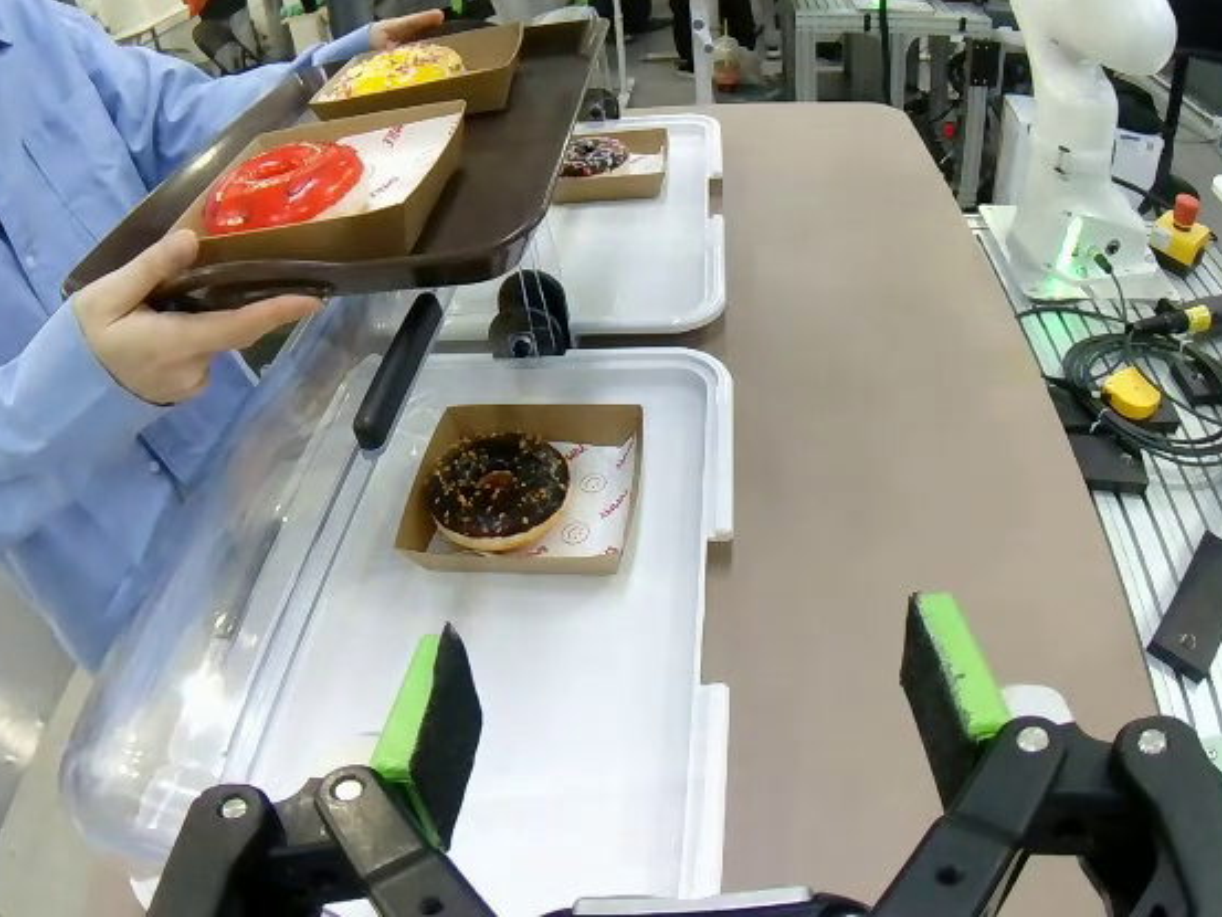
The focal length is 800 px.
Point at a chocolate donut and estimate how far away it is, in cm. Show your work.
Pixel: (498, 487)
Edge pixels: (427, 485), (569, 485)
Span in pixels = 569 − 427 = 142 px
Actual span ≈ 9.1 cm
Depth = focal length × actual span ÷ span in pixels = 800 × 9.1 ÷ 142 = 51.3 cm
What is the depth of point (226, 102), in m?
0.61
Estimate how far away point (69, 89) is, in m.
0.49
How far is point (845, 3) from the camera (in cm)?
216.3
